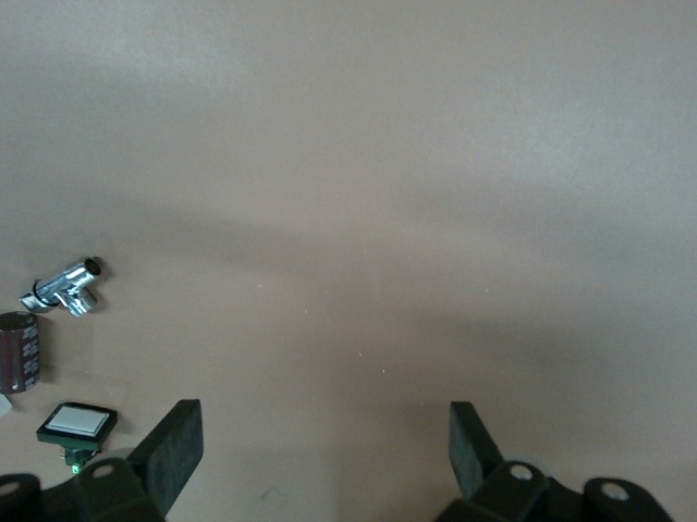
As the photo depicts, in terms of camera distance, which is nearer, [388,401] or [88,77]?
[88,77]

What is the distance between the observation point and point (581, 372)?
367mm

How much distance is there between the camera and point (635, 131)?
0.990 ft

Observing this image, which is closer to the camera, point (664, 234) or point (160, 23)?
point (160, 23)

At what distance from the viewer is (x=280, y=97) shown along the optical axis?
11.52 inches

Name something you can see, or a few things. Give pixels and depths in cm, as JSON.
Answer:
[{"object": "brown cylinder", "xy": [19, 351], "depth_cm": 33.0}, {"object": "white square switch", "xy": [77, 423], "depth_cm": 35.4}]

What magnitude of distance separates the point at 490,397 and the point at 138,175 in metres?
0.341

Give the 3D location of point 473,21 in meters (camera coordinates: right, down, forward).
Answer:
(0.081, -0.163, 0.278)

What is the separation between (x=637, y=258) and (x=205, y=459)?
415 mm

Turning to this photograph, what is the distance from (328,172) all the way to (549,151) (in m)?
0.162

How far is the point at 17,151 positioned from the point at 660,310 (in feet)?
1.688

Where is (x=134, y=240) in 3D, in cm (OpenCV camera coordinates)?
(-16.8, -1.9, 32.5)

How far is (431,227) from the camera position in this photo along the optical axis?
324 mm

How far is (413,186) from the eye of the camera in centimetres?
31.3

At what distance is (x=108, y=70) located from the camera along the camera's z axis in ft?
0.938

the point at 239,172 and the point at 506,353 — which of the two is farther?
the point at 506,353

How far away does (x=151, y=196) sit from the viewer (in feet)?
1.030

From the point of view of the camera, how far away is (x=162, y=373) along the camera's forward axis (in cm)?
36.3
